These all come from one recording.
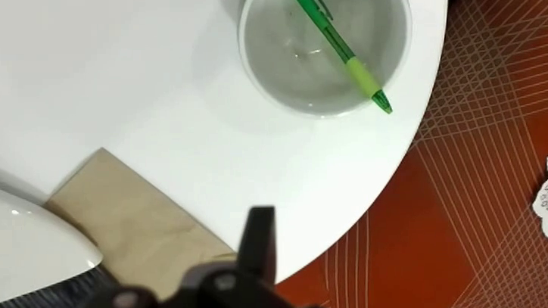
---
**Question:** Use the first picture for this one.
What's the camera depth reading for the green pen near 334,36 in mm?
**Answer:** 403 mm

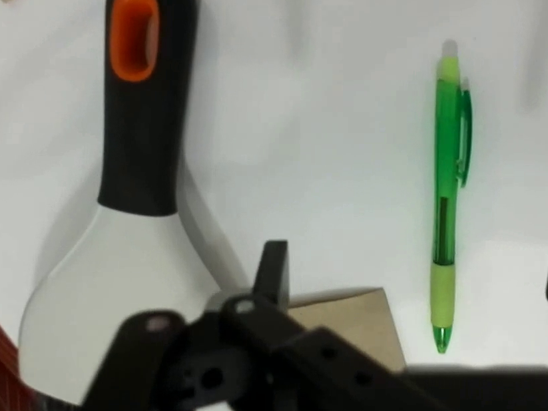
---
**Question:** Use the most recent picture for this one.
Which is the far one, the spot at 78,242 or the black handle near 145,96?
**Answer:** the spot at 78,242

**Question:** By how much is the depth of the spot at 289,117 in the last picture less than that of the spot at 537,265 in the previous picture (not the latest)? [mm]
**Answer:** 825 mm

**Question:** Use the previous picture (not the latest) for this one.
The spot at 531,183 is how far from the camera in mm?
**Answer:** 961 mm

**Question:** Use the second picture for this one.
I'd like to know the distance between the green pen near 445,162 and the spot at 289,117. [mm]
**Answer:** 73 mm

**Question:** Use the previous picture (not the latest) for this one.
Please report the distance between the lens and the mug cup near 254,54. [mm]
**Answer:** 427 mm

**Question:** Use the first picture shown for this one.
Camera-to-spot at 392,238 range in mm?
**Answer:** 998 mm

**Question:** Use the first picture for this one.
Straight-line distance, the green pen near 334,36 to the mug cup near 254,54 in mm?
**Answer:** 64 mm

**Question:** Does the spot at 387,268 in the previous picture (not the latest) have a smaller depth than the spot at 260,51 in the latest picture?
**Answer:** no

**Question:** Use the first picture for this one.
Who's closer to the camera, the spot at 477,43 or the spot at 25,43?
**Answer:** the spot at 25,43

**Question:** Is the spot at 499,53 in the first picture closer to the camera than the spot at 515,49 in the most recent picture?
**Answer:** no

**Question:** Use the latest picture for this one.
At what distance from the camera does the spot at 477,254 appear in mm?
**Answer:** 220 mm

